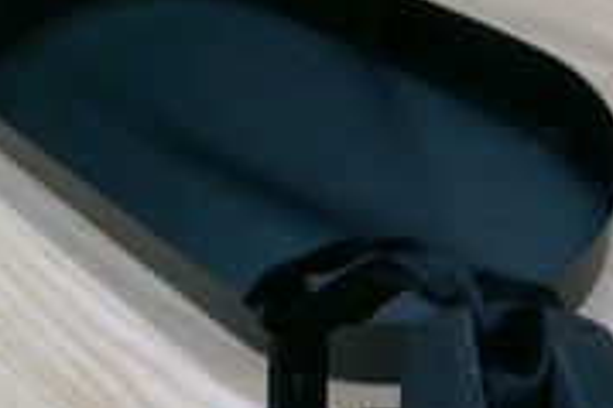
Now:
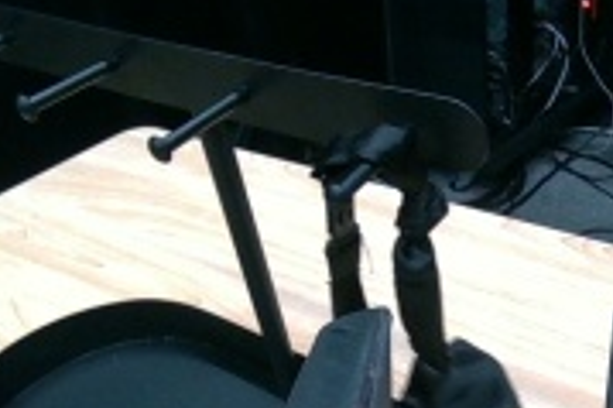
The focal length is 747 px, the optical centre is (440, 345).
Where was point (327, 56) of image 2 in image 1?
out of view
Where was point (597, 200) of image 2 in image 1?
out of view
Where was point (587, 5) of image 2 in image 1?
out of view
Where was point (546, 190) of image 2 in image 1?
hidden
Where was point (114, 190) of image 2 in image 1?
out of view
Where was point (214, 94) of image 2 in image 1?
out of view
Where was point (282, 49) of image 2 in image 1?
out of view
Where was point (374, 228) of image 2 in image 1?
out of view
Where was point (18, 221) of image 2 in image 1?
out of view
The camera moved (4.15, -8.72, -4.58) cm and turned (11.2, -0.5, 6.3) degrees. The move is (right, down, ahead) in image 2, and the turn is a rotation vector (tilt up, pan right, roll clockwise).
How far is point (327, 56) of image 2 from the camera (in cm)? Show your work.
Same point in image 1: out of view, so can't triangulate
Depth by eye ≈ 150.9 cm
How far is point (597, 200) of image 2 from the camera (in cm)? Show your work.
Same point in image 1: out of view, so can't triangulate
Depth by eye ≈ 174.8 cm
